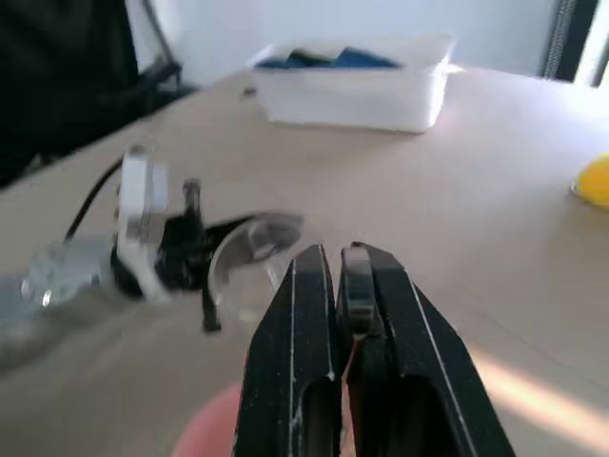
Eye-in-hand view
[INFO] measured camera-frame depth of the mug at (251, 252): 25 cm
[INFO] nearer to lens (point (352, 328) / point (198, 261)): point (352, 328)
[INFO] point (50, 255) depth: 26 cm
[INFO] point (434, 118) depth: 47 cm
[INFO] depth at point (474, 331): 27 cm
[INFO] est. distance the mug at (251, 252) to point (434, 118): 33 cm
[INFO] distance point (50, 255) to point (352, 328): 27 cm
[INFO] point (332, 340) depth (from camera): 6 cm
